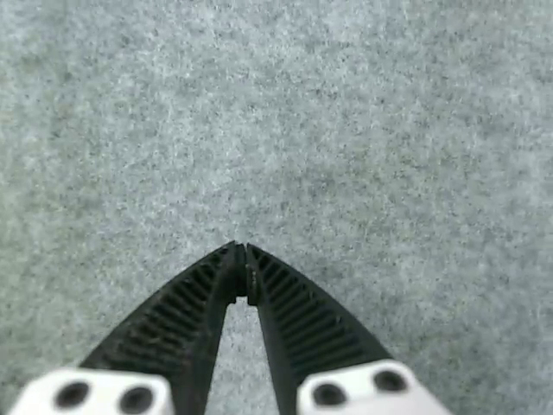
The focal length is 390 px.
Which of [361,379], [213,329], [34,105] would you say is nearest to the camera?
[361,379]

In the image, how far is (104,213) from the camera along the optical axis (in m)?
0.146

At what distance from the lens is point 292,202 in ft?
0.499

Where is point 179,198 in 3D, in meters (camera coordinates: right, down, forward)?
(-0.035, -0.001, 0.149)

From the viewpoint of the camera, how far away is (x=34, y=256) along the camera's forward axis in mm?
145

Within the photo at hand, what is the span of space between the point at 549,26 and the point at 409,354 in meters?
0.143

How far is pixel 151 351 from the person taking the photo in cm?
8.6

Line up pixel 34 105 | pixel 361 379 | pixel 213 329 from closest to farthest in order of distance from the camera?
1. pixel 361 379
2. pixel 213 329
3. pixel 34 105

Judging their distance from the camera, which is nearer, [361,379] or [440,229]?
[361,379]

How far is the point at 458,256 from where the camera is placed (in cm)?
15.7

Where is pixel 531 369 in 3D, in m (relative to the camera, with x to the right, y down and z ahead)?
(0.106, 0.068, 0.159)

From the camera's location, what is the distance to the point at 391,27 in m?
0.154

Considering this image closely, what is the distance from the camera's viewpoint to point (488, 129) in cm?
15.8

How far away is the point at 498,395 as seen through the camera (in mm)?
158

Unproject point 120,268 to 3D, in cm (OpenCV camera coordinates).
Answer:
(-5.6, 2.5, 14.7)

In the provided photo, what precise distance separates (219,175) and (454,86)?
0.099 m

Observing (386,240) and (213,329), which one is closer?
(213,329)

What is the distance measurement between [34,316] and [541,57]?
22.1 cm

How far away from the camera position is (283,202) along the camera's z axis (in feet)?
0.498

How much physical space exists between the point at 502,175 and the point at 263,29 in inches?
4.37

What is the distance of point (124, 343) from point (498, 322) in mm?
144

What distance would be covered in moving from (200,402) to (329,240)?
8.0 centimetres
